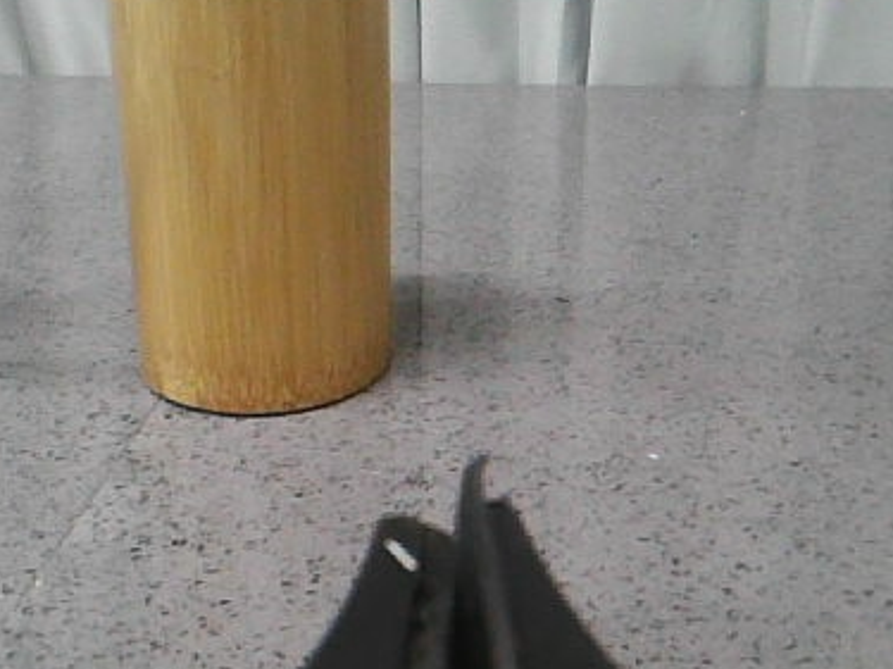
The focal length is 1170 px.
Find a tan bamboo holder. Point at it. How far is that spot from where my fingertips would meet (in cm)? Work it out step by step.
Where the fingertips would meet: pixel (458, 601), depth: about 11.7 cm
Tan bamboo holder: pixel (248, 44), depth: about 31.0 cm
Forward = object depth - fingertip depth = 31.0 - 11.7 = 19.3 cm
Right of the fingertips: about -5.0 cm
Down from the fingertips: about -9.4 cm
Straight-line distance = sqrt(forward^2 + right^2 + down^2) = sqrt(19.3^2 + (-5.0)^2 + (-9.4)^2) = 22.0 cm
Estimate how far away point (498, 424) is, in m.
0.343
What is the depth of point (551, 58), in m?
0.760
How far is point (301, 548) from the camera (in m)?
0.287
